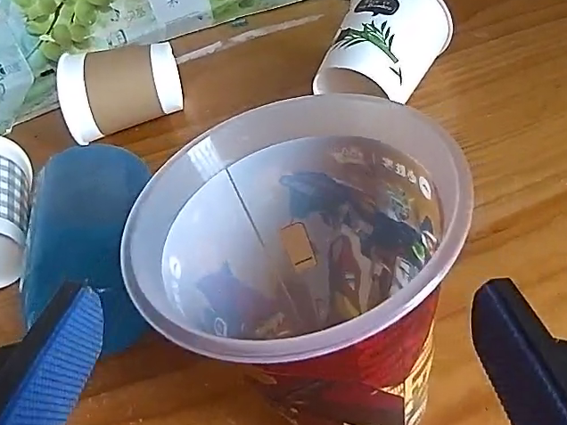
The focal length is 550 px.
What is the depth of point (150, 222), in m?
0.146
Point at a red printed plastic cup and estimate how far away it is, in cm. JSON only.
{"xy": [292, 247], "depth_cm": 18.2}
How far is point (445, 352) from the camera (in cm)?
20.6
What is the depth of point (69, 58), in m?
0.379
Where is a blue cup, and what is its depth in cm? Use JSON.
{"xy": [85, 191], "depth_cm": 26.5}
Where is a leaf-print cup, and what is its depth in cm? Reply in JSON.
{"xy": [397, 26], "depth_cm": 31.6}
